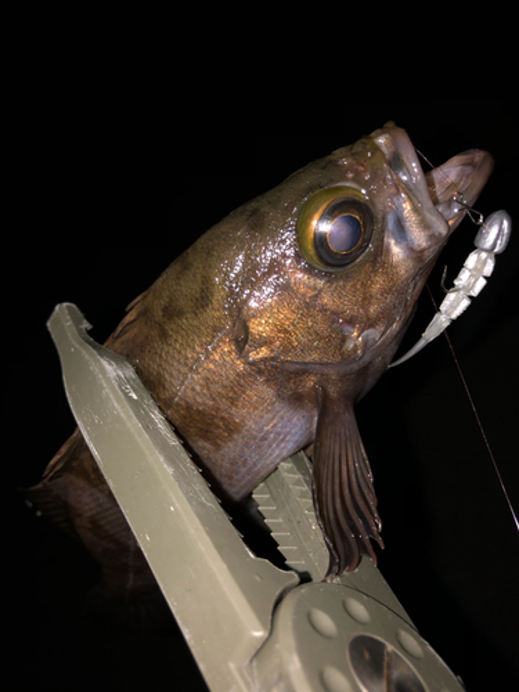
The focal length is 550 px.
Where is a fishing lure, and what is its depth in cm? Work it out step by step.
Pixel: (467, 274)
Edges: (393, 367), (503, 211)
Size in pixels = sqrt((503 - 393)^2 + (367 - 211)^2) = 191 px
Real size: about 4.6 cm
Depth = focal length * real size / size in pixels = 550 * 4.6 / 191 = 13.2 cm
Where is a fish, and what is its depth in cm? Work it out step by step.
Pixel: (280, 343)
Edges: (101, 568), (462, 152)
Size in pixels = sqrt((462 - 101)^2 + (568 - 152)^2) = 551 px
Real size: about 14.7 cm
Depth = focal length * real size / size in pixels = 550 * 14.7 / 551 = 14.7 cm
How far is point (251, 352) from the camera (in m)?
0.15
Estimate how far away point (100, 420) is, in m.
0.13
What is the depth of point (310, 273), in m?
0.14
